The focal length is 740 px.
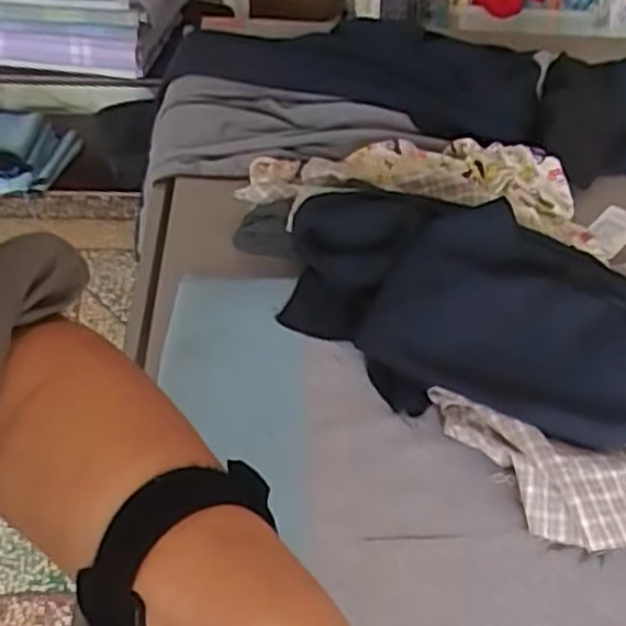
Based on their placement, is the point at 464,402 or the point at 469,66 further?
the point at 469,66

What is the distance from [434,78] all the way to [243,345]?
546mm

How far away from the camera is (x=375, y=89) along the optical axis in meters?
1.048

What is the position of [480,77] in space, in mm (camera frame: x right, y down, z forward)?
(240, -331, 1067)

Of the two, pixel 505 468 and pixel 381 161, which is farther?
pixel 381 161

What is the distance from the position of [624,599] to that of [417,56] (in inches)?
31.52

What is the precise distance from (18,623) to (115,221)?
119.3cm

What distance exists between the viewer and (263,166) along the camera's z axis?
969 mm

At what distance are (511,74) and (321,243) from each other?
0.460 meters

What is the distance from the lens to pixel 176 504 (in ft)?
0.836

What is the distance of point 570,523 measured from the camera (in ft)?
1.929

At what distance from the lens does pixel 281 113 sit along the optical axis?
1.046 m

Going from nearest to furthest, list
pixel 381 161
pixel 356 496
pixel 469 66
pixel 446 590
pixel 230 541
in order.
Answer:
pixel 230 541 < pixel 446 590 < pixel 356 496 < pixel 381 161 < pixel 469 66

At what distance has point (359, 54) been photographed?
1.092 metres

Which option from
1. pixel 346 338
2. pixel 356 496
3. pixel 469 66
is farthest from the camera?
pixel 469 66

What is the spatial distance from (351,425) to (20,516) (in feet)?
1.333

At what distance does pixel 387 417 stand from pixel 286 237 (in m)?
0.266

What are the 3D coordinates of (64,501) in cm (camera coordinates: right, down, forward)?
(-8.9, 6.8, 27.0)

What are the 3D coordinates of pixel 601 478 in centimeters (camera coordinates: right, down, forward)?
(24.0, 13.7, 58.6)

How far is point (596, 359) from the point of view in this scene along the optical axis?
0.621 m

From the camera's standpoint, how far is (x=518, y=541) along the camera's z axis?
0.579 m

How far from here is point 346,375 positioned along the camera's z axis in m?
0.707

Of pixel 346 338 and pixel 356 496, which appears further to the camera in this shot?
pixel 346 338
